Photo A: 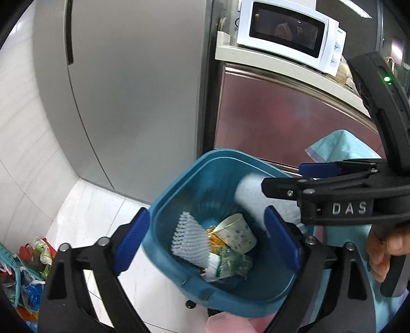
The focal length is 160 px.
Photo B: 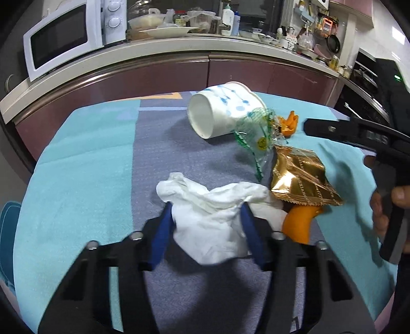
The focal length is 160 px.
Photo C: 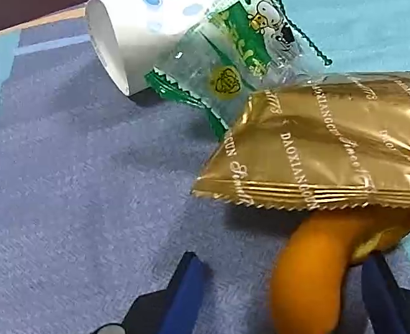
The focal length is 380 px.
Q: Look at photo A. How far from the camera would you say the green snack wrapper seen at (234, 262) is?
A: Estimated at 27.4 cm.
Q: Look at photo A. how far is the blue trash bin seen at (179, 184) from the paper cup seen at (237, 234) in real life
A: The distance is about 17.9 cm.
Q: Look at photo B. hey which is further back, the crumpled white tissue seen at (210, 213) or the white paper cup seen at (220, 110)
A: The white paper cup, I'd say.
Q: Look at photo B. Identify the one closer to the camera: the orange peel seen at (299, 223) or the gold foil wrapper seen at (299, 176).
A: The closer one is the orange peel.
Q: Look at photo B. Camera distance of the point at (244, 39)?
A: About 85.2 cm.
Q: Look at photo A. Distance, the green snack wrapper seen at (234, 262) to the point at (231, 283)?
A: Straight line: 4.9 cm.
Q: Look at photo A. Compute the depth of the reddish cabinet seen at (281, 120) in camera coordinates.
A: 44.9 cm from the camera.
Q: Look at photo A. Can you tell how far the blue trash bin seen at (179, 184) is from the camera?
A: I'd estimate 20.2 cm.
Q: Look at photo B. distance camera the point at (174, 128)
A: Roughly 19.3 cm.
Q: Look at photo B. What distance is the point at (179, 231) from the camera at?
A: 11.0 cm from the camera.
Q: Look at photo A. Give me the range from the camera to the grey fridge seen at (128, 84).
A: The grey fridge seen at (128, 84) sits about 37.1 cm away.
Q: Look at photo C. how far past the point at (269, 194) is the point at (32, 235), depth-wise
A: The point at (32, 235) is farther by 3.9 cm.
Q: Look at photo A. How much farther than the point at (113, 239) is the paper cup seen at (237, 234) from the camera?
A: 22.6 cm farther.
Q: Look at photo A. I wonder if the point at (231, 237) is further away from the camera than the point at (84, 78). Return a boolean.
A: False
